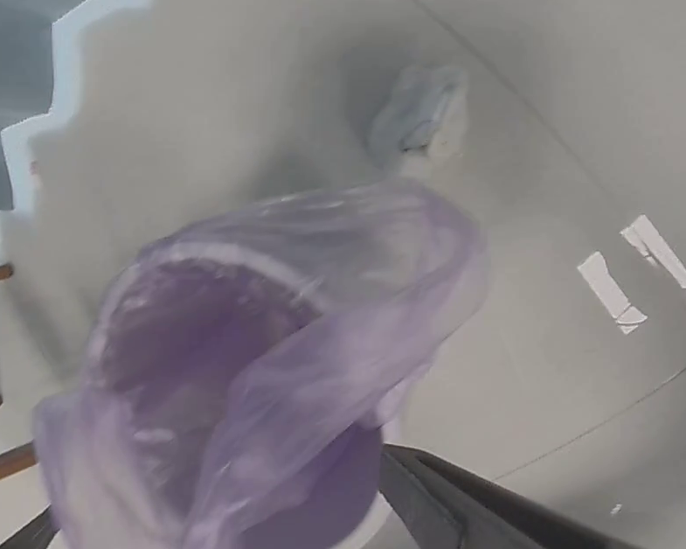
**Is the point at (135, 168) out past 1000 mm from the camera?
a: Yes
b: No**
b

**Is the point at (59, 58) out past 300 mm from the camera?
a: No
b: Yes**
b

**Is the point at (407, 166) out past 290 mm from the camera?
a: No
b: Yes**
b

